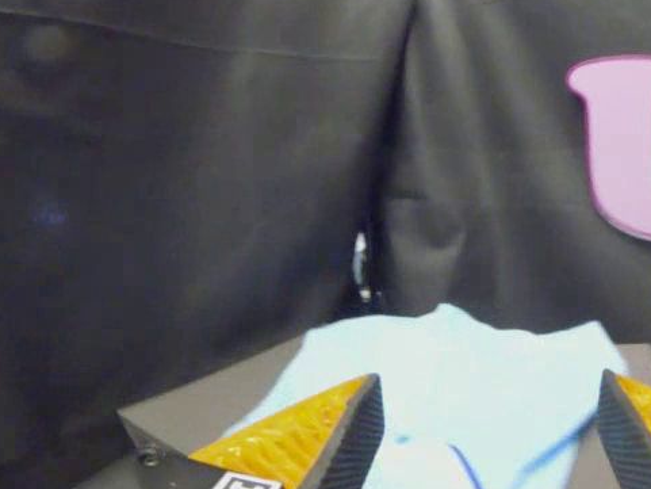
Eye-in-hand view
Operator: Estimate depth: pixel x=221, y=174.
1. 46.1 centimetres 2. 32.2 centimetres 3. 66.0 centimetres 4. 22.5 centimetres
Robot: 1
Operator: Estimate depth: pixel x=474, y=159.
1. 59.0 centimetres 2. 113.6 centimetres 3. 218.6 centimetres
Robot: 1
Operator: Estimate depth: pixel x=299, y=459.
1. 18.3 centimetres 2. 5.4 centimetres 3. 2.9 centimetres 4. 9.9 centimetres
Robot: 4
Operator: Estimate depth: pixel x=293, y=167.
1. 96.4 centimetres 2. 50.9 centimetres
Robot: 2
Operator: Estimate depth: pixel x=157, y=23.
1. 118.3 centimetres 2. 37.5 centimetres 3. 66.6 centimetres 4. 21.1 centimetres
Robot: 2
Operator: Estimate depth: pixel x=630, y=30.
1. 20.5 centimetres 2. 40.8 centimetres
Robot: 2
